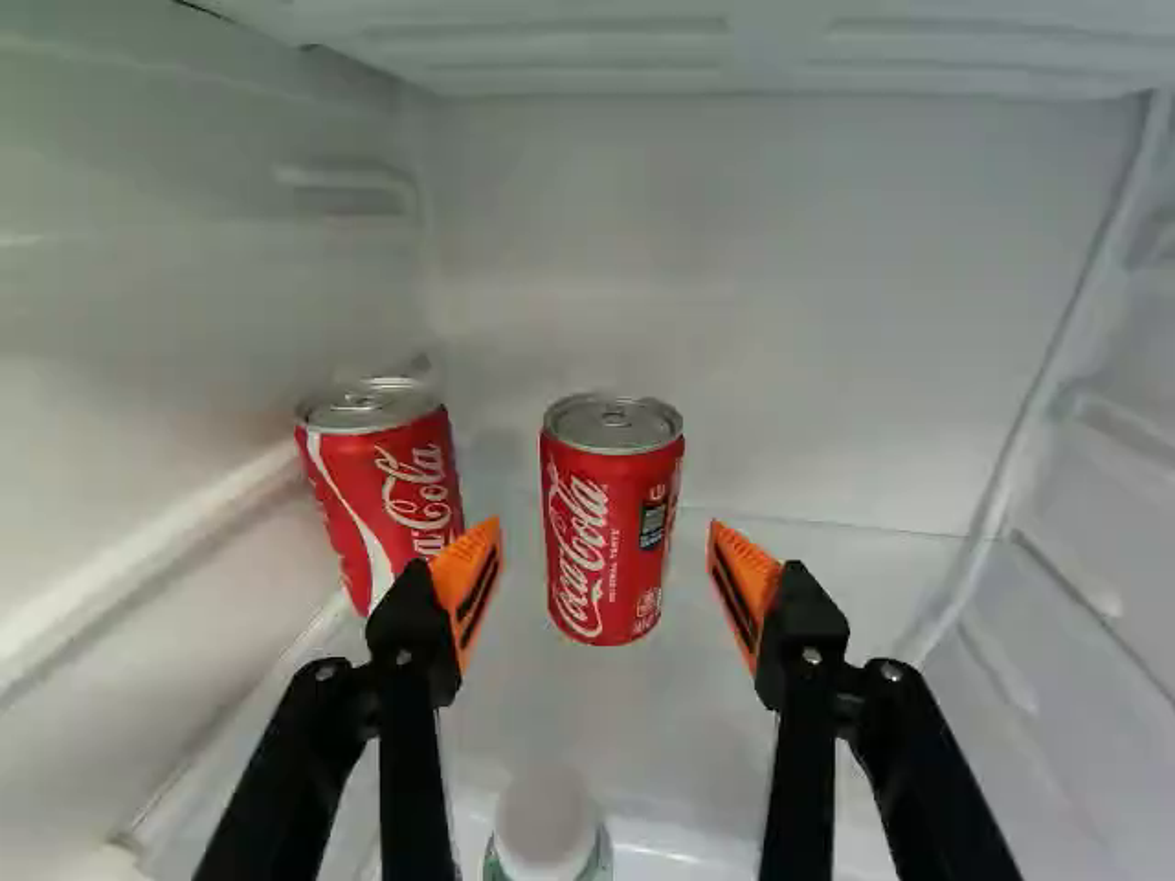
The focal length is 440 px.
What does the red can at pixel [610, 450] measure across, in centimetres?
5.3 centimetres.

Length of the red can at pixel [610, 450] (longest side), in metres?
0.111 metres.

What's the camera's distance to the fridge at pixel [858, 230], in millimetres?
223 millimetres.

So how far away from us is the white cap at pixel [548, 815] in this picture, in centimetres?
17.2 centimetres.

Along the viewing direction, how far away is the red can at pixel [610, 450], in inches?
6.1 inches.

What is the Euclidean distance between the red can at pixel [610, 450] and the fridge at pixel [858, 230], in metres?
0.185 metres.

